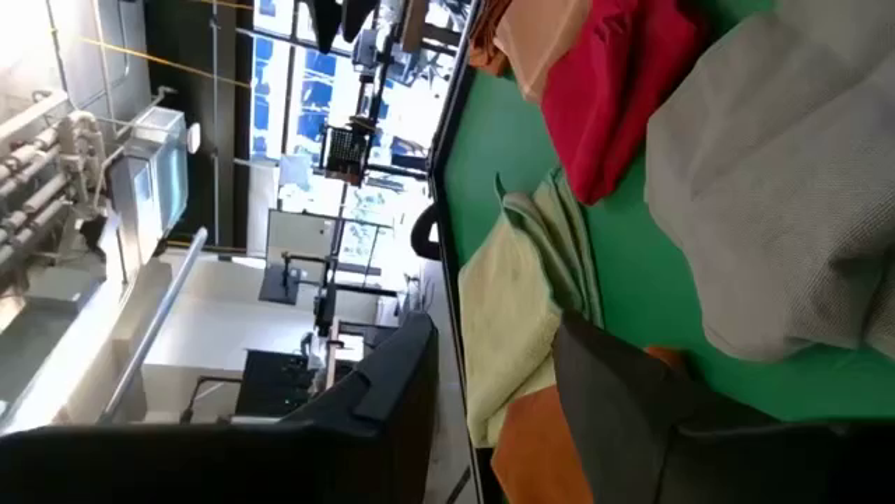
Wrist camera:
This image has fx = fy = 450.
**Which side of the image should the grey towel at <772, 135> move toward to become horizontally centred?**
Left.

**With a forward move of 0.3 meters, do the fingertips end up beyond where they'd be level with the red towel at <632, 55>?**
Yes.

**Down or up in the picture: which way must the red towel at <632, 55> go to end up at the grey towel at <772, 135>?**
Down.

**Seen from the camera, does the grey towel at <772, 135> appear farther or closer than the red towel at <632, 55>?**
Closer.

**Seen in this image, does the gripper lie left or right of the red towel at <632, 55>?**
Left.

